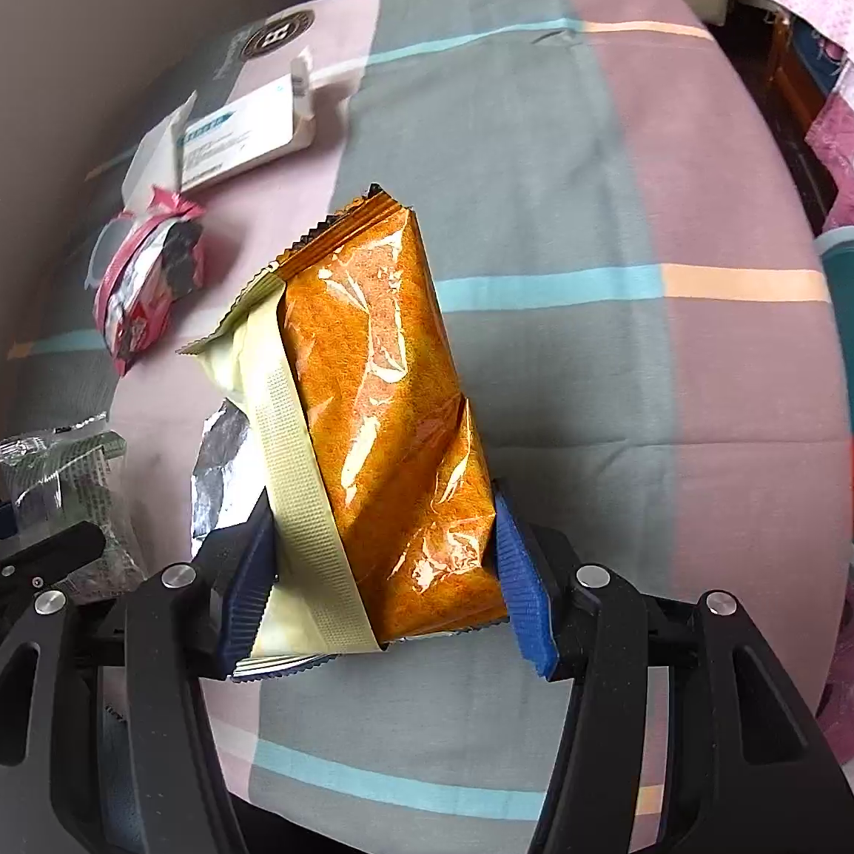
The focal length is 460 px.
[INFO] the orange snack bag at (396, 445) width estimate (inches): 1.5
